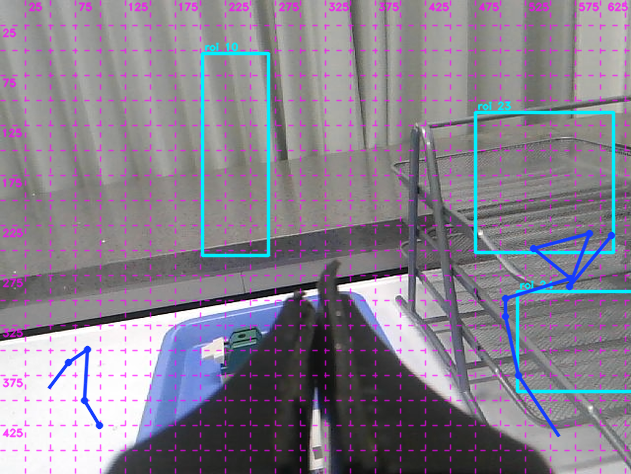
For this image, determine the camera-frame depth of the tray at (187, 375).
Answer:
0.576m
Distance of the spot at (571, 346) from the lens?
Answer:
0.528m
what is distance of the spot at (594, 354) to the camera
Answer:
0.512m
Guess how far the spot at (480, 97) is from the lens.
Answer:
1.366m
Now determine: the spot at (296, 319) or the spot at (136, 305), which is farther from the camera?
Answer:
The spot at (136, 305)
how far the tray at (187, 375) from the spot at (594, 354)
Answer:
0.451m
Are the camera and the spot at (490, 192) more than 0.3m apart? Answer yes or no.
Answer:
Yes
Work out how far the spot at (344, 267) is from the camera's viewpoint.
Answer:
0.766m
